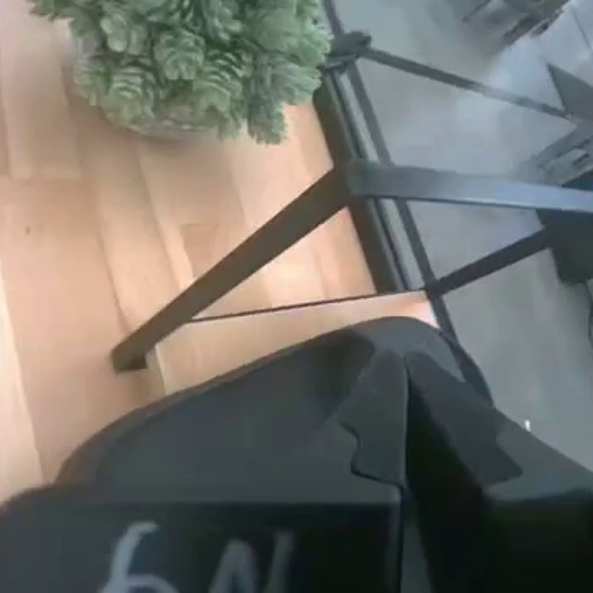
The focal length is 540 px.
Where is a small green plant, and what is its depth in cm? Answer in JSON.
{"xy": [198, 63], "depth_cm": 21.9}
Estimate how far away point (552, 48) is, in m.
3.54
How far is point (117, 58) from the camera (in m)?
0.21
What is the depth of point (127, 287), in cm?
27.6
